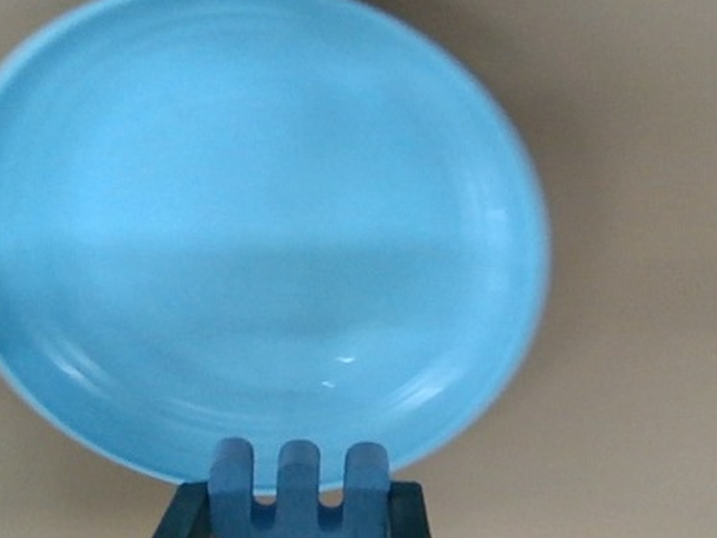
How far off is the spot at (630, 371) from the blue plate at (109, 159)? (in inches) Approximately 8.4 inches.
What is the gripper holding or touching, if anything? The gripper's fingers are at the edge of a blue plate, but it isn't clear whether they are gripping it.
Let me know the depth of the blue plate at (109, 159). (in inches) 9.7 inches, roughly.
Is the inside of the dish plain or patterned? Plain, with a glossy finish.
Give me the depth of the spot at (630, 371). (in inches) Estimated at 11.7 inches.
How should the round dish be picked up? Grip it gently by the rim.
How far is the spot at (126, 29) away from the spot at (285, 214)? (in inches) Approximately 3.1 inches.
